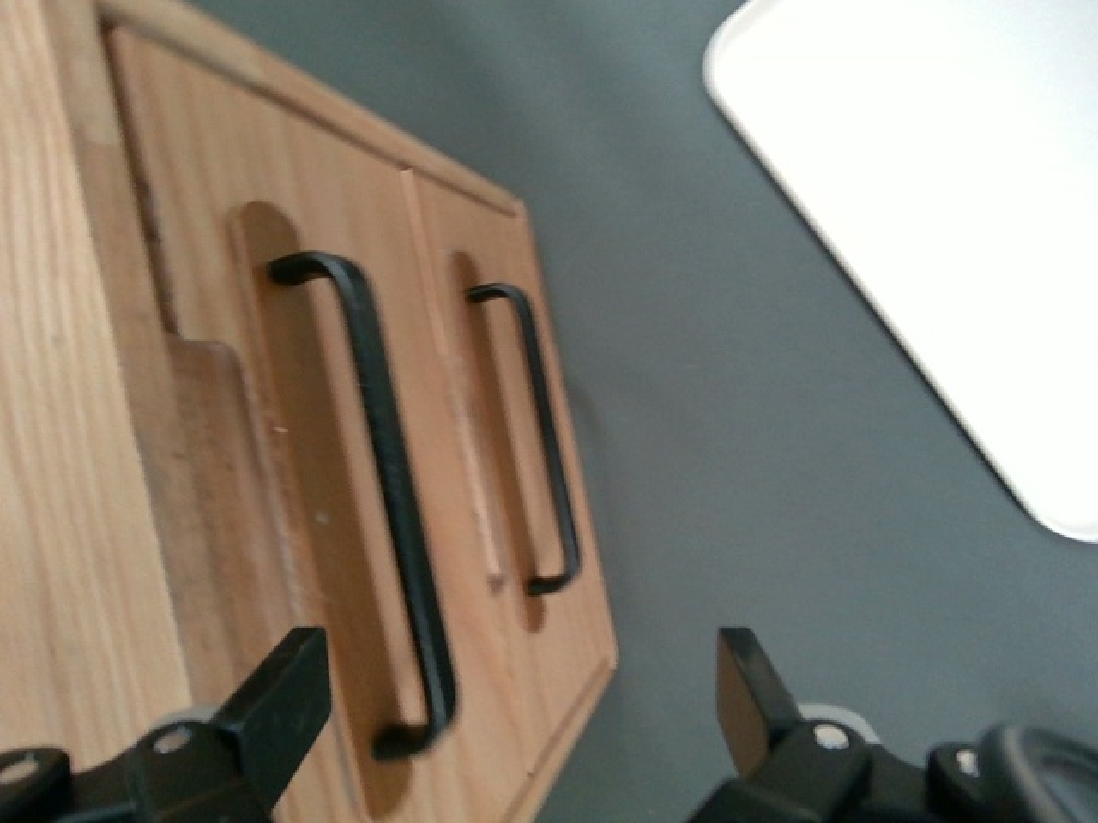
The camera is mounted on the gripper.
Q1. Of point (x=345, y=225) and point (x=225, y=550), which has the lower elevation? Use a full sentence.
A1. Of point (x=345, y=225) and point (x=225, y=550), point (x=345, y=225) is lower.

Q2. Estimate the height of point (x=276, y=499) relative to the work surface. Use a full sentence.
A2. Relative to the work surface, the height of point (x=276, y=499) is 29.5cm.

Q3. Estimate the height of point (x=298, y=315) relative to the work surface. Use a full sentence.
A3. Measured up from the work surface, point (x=298, y=315) is at 26.7cm.

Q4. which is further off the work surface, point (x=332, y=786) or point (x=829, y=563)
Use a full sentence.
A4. The one that's higher is point (x=332, y=786).

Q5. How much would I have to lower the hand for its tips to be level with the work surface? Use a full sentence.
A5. The tool tip's height over the work surface is 31.8cm.

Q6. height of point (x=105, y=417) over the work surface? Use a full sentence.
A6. Relative to the work surface, the height of point (x=105, y=417) is 33.8cm.

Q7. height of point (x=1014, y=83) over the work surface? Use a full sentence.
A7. Point (x=1014, y=83) is 0.0cm above the work surface.

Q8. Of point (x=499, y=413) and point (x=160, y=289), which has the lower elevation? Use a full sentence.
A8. The one that's lower is point (x=499, y=413).

